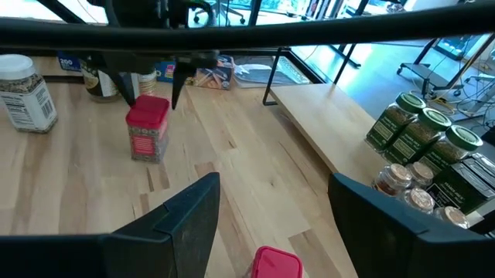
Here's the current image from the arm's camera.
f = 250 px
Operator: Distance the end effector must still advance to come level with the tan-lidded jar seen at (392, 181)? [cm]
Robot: About 21 cm.
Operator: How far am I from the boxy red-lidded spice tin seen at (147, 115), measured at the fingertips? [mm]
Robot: 285 mm away.
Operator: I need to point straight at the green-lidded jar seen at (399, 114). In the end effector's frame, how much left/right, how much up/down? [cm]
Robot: Move 24 cm right and 5 cm down.
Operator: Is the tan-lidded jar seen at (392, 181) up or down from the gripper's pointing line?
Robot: Shift down.
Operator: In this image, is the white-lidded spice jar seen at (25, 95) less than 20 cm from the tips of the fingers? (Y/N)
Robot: N
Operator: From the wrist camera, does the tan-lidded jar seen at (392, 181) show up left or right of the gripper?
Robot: Right, judging by the image.
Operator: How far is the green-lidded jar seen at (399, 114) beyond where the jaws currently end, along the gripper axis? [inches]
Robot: Around 12 in to go.
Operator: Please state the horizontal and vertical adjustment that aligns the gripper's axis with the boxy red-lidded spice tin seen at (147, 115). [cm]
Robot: Shift 16 cm left and 3 cm down.
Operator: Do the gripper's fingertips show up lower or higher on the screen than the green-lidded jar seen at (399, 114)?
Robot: The gripper's fingertips are lower in the image.
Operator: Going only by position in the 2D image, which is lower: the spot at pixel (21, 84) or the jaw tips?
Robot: In the 2D image, the jaw tips appear lower than the spot at pixel (21, 84).
